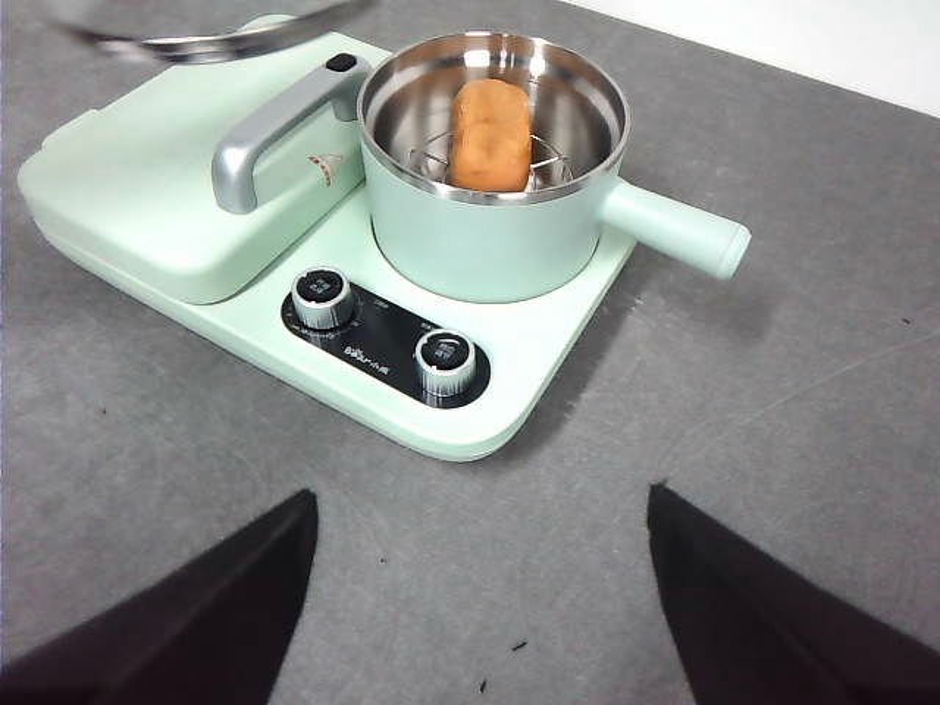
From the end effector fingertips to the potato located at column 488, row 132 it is 11.5 inches.
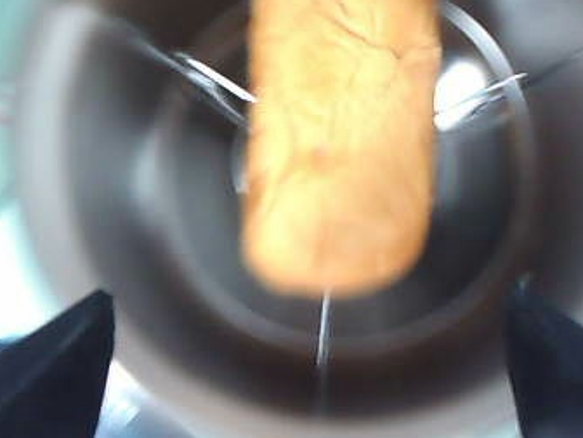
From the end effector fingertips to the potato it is 2.4 inches.
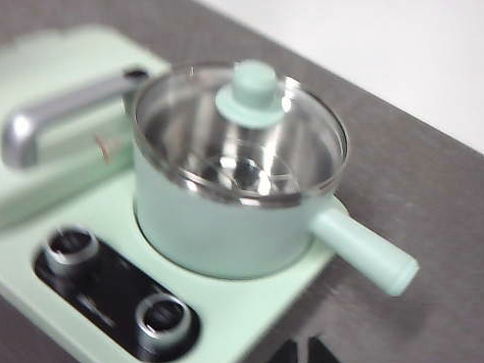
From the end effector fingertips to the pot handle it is 8.2 inches.
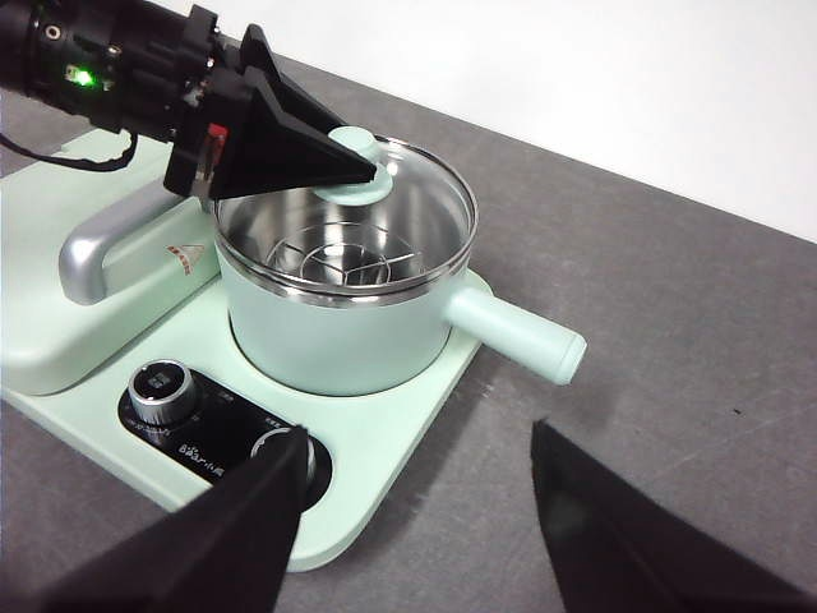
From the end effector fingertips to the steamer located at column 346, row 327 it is 7.5 inches.
